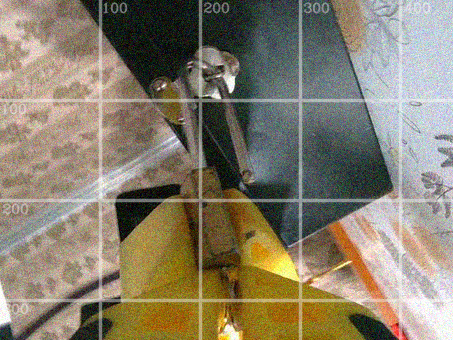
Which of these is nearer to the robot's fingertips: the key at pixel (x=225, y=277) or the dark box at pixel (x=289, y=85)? The key
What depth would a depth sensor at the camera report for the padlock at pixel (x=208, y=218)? 8.6 cm
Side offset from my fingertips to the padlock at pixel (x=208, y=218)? 0.6 cm left
